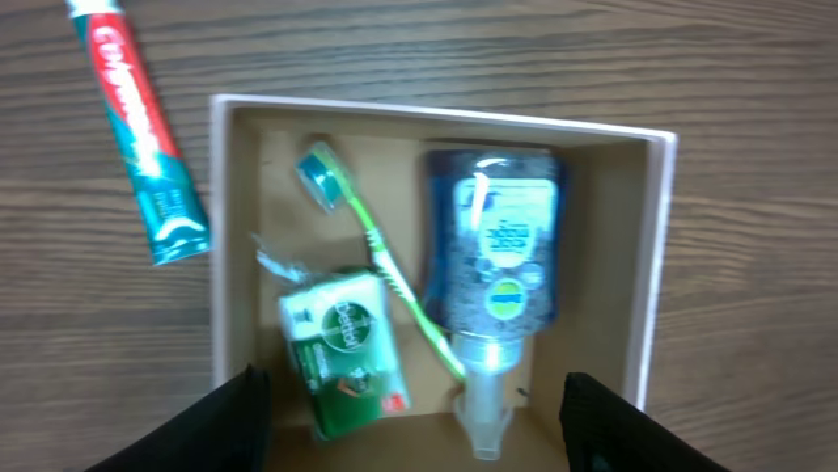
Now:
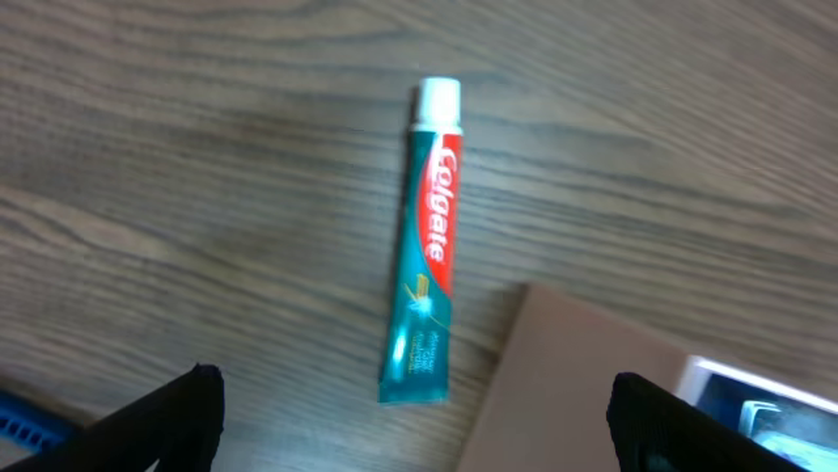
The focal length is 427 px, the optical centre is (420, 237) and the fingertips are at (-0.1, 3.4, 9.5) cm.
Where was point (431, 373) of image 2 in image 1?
[191, 227]
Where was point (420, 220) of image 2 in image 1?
[109, 96]
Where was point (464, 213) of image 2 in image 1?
[170, 86]
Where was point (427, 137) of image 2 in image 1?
[82, 20]
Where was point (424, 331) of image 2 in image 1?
[165, 191]
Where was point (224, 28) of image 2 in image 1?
out of view
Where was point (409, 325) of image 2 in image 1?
[146, 190]
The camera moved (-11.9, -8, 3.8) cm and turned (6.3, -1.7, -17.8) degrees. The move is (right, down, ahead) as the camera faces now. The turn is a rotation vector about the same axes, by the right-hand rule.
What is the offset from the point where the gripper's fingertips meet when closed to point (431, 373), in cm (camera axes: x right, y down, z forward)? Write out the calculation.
Match in image 1: (191, 227)
Lens distortion: small
Corrected for the turn = (191, 227) rotated by (-6.3, 1.7, 17.8) degrees = (215, 207)
Shift in x = 215 − 431 = -216 px
Pixels from centre = 215 − 420 = -205 px
Depth = (focal length × move right − pixels from centre × move ahead) ÷ shift = (427 × (-11.9) − (-205) × 3.8) ÷ (-216) = (-5081.3 − (-779)) ÷ (-216) = -4302.3 ÷ (-216) = 19.9 cm
Right of the camera = (x − centre x) × depth ÷ focal length = (431 − 420) × 19.9 ÷ 427 = 0.5 cm
Down from the camera = (y − centre y) × depth ÷ focal length = (373 − 237) × 19.9 ÷ 427 = 6.3 cm
Offset = (right, down, depth) − fingertips = (0.5, 6.3, 19.9) − (-0.1, 3.4, 9.5) = (0.6, 2.9, 10.4) cm
If I closed now, would that point be between the fingertips? no
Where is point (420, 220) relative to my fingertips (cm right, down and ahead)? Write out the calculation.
Match in image 1: (109, 96)
Lens distortion: small
Corrected for the turn = (109, 96) rotated by (-6.3, 1.7, 17.8) degrees = (187, 68)
Shift in x = 187 − 420 = -233 px
Pixels from centre = 187 − 420 = -233 px
Depth = (focal length × move right − pixels from centre × move ahead) ÷ shift = (427 × (-11.9) − (-233) × 3.8) ÷ (-233) = (-5081.3 − (-885.4)) ÷ (-233) = -4195.9 ÷ (-233) = 18.0 cm
Right of the camera = (x − centre x) × depth ÷ focal length = (420 − 420) × 18.0 ÷ 427 = 0.0 cm
Down from the camera = (y − centre y) × depth ÷ focal length = (220 − 237) × 18.0 ÷ 427 = -0.7 cm
Offset = (right, down, depth) − fingertips = (0.0, -0.7, 18.0) − (-0.1, 3.4, 9.5) = (0.1, -4.1, 8.5) cm
If I closed now, would that point be between the fingertips? no
